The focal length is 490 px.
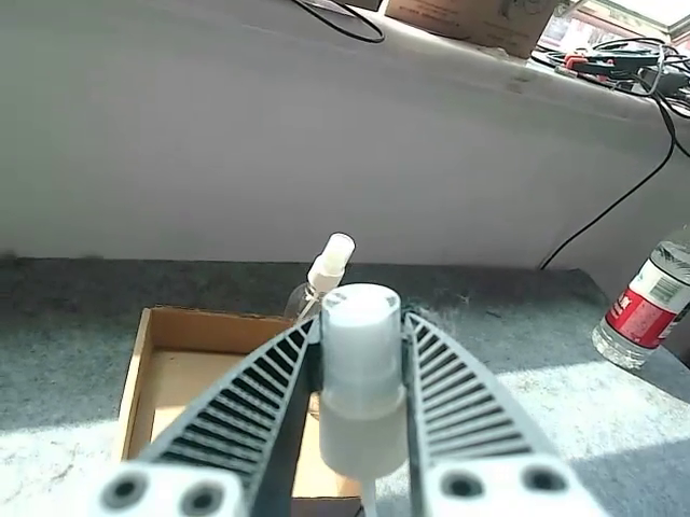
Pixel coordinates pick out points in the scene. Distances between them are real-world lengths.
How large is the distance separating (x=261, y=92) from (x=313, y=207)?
5.40 inches

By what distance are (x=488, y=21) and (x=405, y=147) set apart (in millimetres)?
153

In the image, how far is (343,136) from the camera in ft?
1.582

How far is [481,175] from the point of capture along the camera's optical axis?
581 mm

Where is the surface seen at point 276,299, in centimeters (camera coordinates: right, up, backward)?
(-6.9, -4.3, -49.2)

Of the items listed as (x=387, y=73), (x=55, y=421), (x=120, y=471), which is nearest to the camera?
(x=120, y=471)

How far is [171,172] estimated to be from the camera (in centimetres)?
44.2

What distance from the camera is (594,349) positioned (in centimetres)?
59.0

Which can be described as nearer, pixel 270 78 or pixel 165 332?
pixel 165 332

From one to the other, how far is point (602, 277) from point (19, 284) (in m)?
0.806

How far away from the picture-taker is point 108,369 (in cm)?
36.7

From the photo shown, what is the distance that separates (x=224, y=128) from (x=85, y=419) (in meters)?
0.257

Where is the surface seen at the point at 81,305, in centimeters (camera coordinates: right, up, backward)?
(-22.1, -4.0, -41.2)

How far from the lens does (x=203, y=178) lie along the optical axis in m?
0.457

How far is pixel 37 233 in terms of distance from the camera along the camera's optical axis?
0.431 metres

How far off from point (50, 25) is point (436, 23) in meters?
0.342

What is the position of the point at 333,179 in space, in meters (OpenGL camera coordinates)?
(-0.011, 0.082, -0.509)

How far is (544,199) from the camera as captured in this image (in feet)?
2.129

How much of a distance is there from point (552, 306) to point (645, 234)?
0.853 feet

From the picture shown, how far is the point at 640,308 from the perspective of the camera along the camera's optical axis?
549mm

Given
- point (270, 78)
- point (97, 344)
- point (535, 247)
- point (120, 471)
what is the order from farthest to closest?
point (535, 247) > point (270, 78) > point (97, 344) > point (120, 471)

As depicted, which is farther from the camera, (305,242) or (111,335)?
(305,242)
